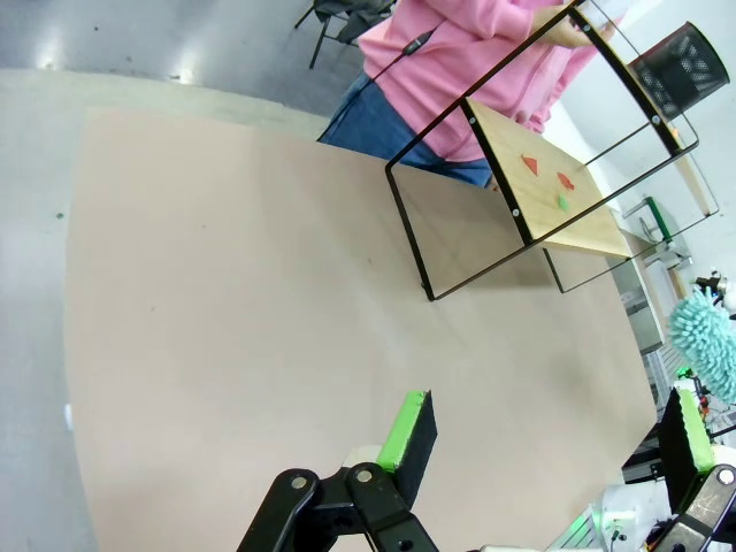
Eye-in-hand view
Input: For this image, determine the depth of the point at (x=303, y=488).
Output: 92 mm
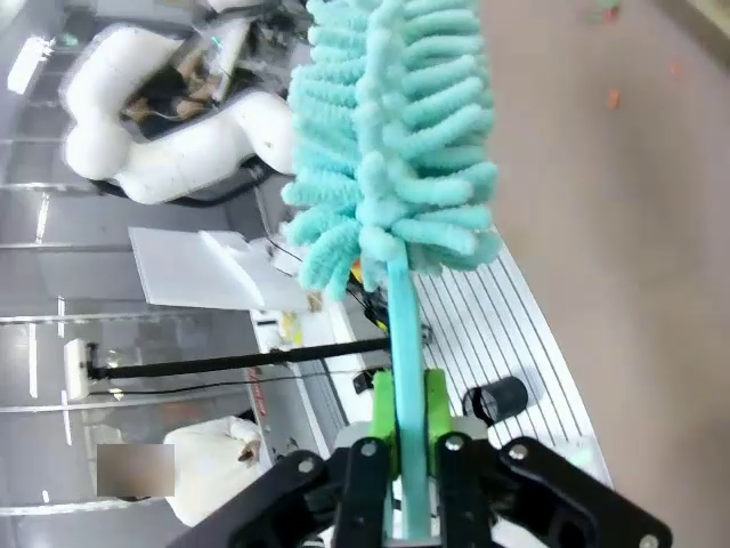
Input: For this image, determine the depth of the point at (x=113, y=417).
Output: 2295 mm
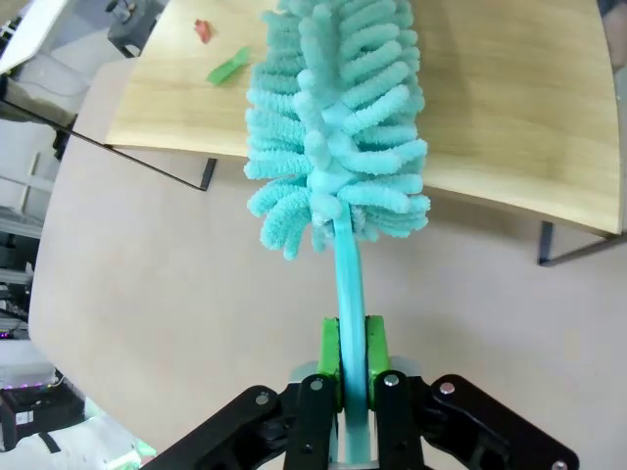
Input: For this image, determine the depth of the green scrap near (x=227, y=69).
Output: 225 mm
